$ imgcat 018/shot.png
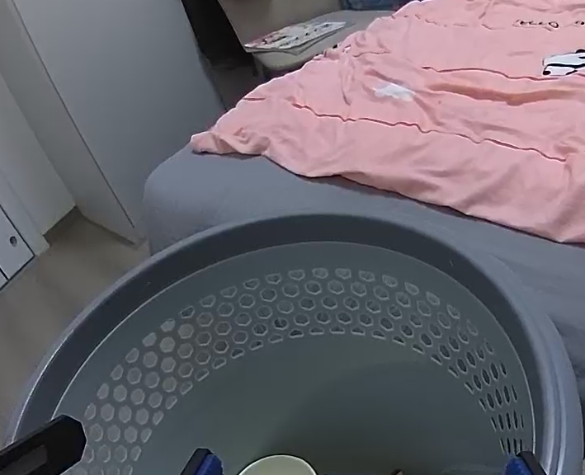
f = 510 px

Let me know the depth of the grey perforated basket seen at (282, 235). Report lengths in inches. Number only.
11.3
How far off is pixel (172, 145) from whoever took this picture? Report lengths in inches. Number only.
66.2
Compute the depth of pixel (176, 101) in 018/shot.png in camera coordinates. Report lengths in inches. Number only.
64.6
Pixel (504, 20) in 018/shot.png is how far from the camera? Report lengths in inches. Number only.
34.4
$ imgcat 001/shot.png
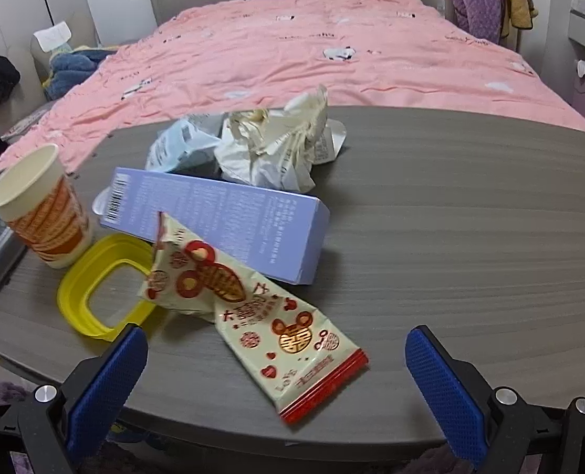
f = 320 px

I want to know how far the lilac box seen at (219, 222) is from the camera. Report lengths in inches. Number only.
6.5
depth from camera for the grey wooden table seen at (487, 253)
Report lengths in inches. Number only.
7.1
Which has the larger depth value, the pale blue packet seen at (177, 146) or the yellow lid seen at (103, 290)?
pale blue packet
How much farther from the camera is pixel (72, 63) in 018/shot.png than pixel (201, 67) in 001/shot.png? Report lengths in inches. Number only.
23.9
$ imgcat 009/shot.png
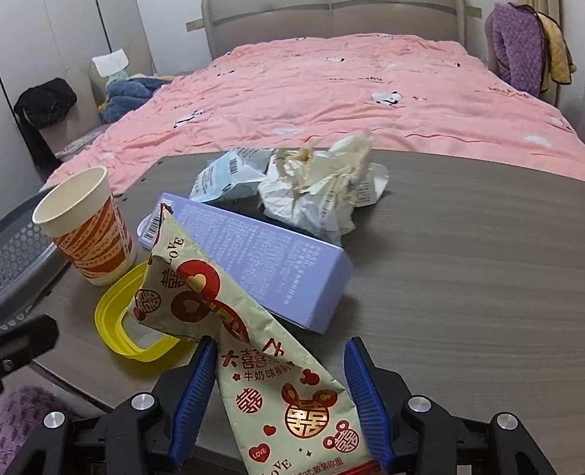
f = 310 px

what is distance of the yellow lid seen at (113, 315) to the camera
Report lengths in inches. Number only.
7.2
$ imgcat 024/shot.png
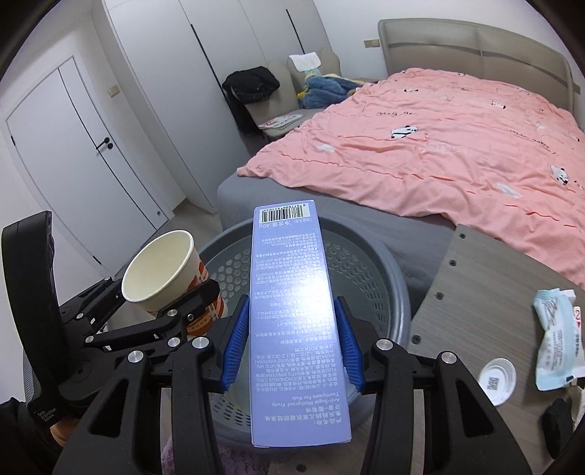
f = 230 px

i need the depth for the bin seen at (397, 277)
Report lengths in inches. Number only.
6.9
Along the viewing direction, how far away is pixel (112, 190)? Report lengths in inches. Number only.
55.1
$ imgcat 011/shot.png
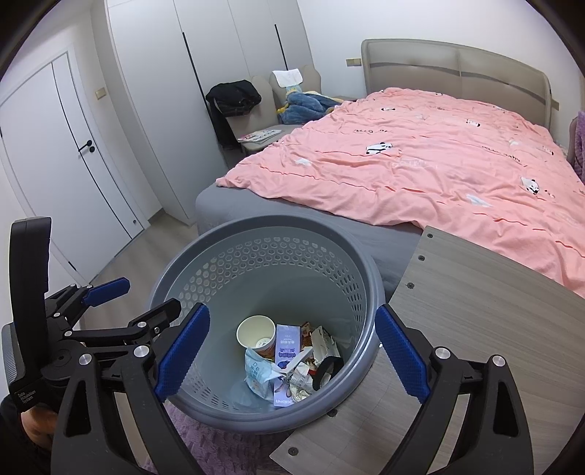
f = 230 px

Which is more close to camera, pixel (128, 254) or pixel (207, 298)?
pixel (207, 298)
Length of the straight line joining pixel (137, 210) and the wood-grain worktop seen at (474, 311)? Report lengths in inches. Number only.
87.5
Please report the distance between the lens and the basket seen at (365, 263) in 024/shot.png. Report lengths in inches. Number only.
9.1
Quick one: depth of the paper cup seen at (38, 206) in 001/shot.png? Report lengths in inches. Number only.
6.3
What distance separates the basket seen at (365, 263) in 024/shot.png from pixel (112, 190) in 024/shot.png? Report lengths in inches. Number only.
80.3
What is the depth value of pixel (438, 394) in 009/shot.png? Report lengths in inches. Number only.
5.1
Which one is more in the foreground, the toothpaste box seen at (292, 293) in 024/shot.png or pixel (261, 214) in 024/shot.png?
toothpaste box seen at (292, 293) in 024/shot.png
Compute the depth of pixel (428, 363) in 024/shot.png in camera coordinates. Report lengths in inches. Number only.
2.6
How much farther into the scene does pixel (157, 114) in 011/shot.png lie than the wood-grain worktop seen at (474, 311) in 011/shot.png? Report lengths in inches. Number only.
36.2
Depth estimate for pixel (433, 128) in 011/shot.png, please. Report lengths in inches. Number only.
29.7
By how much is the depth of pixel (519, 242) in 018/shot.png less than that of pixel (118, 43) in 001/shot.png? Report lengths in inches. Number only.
64.2
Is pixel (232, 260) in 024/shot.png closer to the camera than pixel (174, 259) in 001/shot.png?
nope
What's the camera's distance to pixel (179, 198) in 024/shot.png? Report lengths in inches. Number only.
75.2
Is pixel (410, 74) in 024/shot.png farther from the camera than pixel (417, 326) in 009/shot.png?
yep
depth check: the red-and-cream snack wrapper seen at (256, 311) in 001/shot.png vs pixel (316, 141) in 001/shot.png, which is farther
pixel (316, 141) in 001/shot.png
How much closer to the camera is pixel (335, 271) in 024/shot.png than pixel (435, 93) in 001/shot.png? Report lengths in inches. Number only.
8.4
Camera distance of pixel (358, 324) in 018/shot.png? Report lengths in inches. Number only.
11.9
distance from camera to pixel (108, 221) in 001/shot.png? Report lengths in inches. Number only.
7.6
